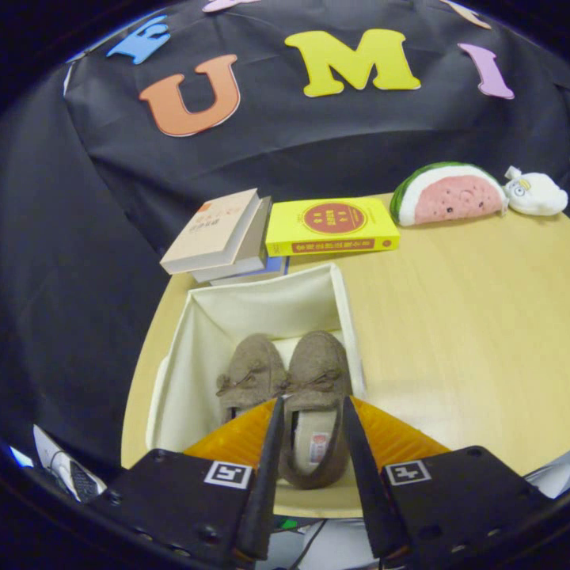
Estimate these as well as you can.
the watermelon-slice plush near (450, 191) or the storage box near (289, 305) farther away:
The watermelon-slice plush.
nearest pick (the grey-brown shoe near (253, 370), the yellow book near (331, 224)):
The grey-brown shoe.
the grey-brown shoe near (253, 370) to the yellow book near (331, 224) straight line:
36.9 cm.
